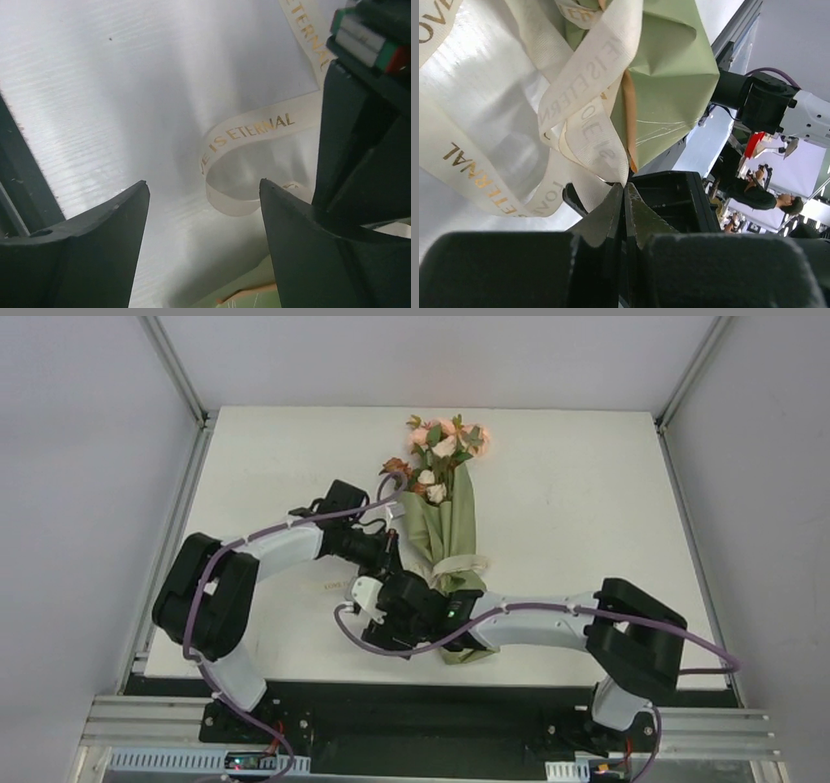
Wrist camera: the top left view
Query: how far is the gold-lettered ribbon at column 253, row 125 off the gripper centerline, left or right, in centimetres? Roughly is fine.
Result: About 4cm to the right.
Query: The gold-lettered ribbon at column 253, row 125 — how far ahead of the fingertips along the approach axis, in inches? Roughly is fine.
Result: Close to 2in.
